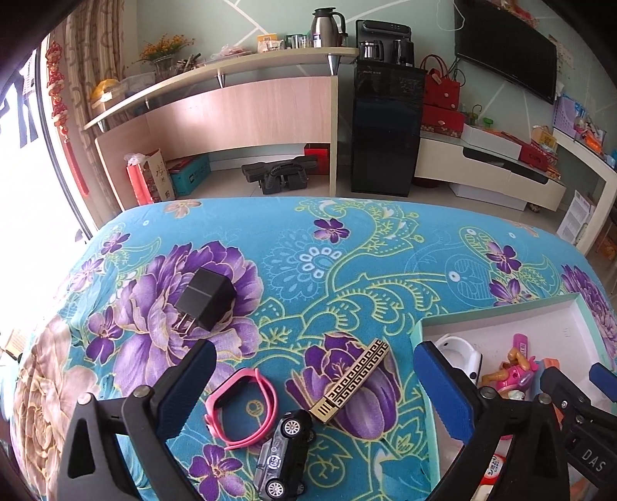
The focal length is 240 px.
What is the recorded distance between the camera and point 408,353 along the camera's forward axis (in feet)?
0.606

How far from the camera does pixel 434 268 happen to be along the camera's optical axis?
242mm

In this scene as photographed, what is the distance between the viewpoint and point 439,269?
0.789 ft

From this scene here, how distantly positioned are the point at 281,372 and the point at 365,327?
83 mm

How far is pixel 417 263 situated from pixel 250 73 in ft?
4.908

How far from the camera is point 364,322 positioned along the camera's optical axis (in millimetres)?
207

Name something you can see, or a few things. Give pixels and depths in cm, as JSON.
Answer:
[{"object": "pink wristband", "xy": [241, 409], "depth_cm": 15.6}, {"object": "black plug charger", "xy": [206, 299], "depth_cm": 19.9}, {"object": "gold-and-black patterned bar", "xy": [355, 382], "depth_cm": 15.6}, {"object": "black toy car", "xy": [285, 455], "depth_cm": 11.1}, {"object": "black dispenser", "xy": [386, 127], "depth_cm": 92.7}]

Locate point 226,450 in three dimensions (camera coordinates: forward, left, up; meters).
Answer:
(0.128, 0.063, -0.130)

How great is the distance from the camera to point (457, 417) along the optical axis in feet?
0.202

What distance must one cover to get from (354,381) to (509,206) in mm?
1716

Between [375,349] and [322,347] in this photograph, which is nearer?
[375,349]

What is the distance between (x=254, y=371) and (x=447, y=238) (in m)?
0.272

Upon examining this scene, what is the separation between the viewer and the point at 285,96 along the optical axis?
979 mm

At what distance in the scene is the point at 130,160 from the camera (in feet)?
2.917

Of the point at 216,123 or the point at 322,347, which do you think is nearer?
the point at 322,347

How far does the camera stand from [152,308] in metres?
0.216

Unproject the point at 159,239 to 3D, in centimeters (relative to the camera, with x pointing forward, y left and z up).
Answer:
(29.9, 23.0, 4.9)
